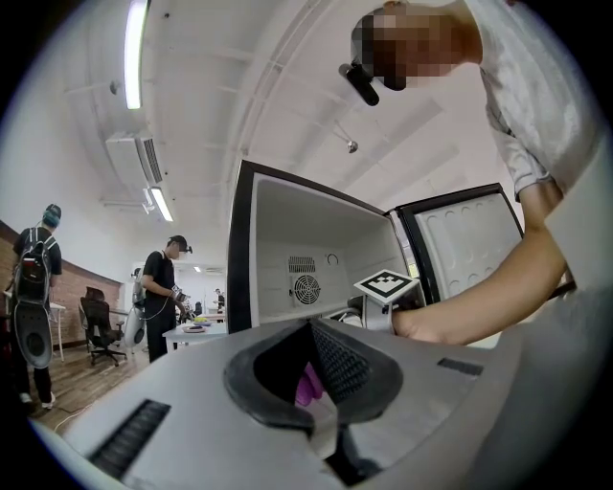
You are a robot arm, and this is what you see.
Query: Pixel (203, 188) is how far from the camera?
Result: 2.91 meters
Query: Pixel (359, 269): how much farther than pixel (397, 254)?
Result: 0.10 meters
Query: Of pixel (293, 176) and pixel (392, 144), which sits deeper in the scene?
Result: pixel (392, 144)
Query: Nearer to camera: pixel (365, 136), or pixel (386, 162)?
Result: pixel (365, 136)
